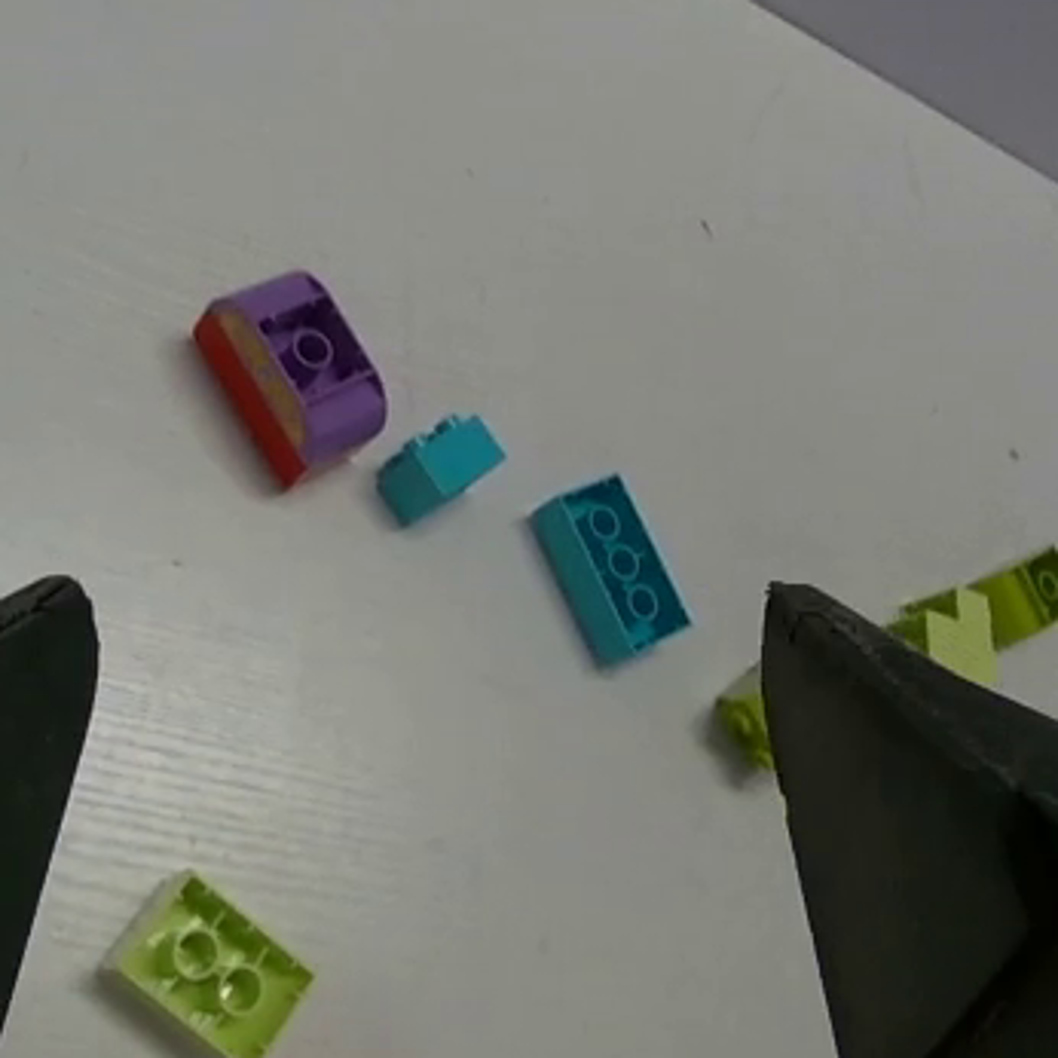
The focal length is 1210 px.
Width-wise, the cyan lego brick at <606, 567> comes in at 4.0 centimetres.
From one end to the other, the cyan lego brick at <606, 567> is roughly 6.6 centimetres.
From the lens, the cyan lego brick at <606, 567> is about 43.7 centimetres away.
